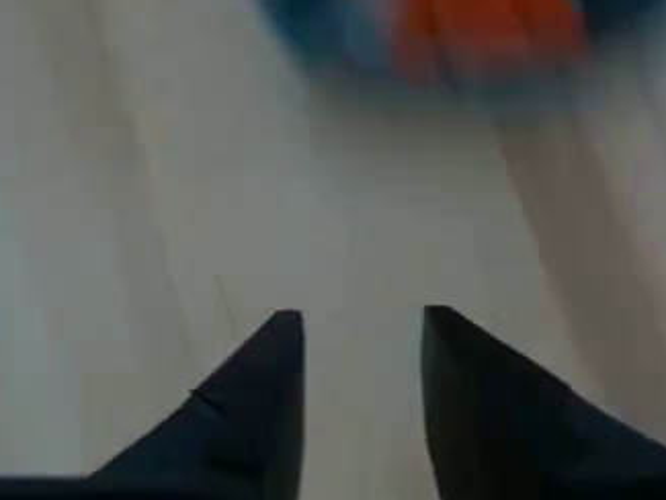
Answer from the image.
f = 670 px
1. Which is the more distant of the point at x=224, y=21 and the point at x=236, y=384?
The point at x=224, y=21.
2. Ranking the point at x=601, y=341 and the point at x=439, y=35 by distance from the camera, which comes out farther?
The point at x=601, y=341.
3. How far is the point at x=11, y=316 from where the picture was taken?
0.203 m.
